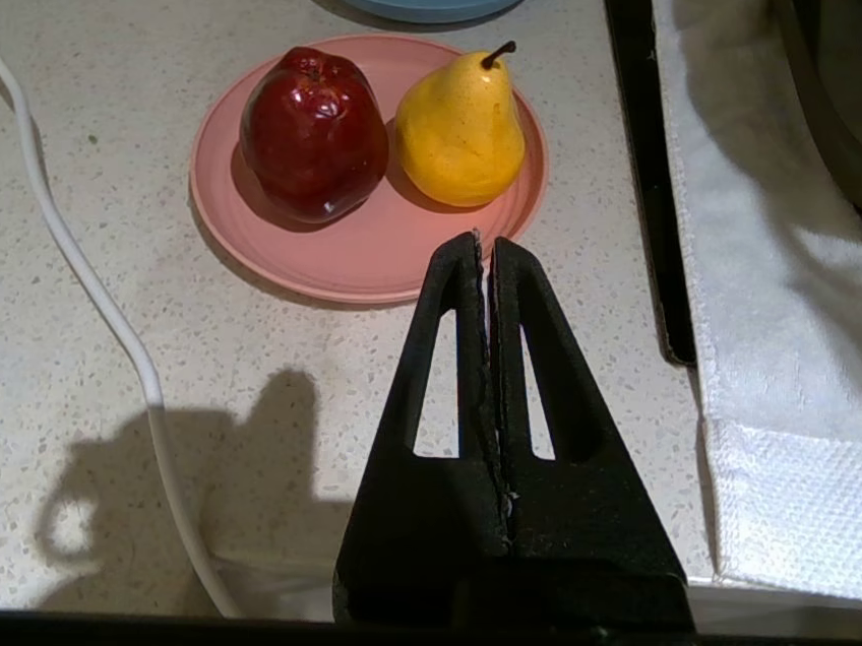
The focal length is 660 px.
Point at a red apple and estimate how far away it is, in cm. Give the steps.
Location: (313, 133)
Opposite edges: (262, 82), (371, 191)
Size in pixels = √((371 - 262)² + (191 - 82)²) = 154 px
Physical size ≈ 7.1 cm
Depth = focal length · physical size / size in pixels = 660 · 7.1 / 154 = 30.4 cm
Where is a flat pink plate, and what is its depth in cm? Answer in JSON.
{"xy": [370, 251], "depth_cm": 33.5}
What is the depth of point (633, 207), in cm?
35.8
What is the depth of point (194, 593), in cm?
25.4
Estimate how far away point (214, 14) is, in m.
0.432
